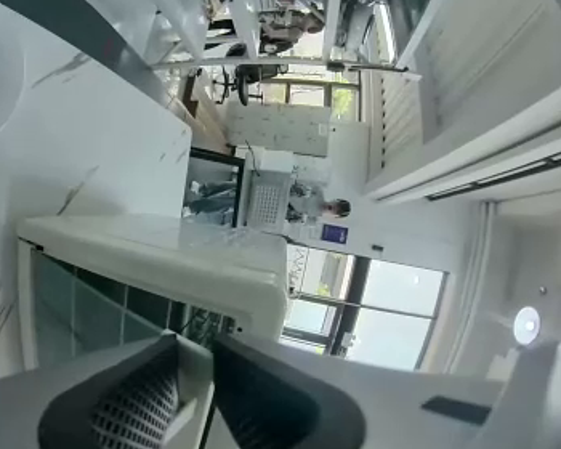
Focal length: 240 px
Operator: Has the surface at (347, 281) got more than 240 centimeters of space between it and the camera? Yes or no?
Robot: Yes.
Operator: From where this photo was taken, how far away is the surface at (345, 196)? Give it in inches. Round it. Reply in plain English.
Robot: The distance from the camera to the surface at (345, 196) is 193 inches.
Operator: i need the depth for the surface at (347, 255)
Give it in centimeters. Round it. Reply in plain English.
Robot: The distance between the lens and the surface at (347, 255) is 505 centimeters.
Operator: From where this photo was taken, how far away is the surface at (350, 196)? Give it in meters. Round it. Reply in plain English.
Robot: The surface at (350, 196) sits 4.91 meters from the camera.
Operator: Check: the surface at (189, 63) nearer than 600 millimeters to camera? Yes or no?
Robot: No.
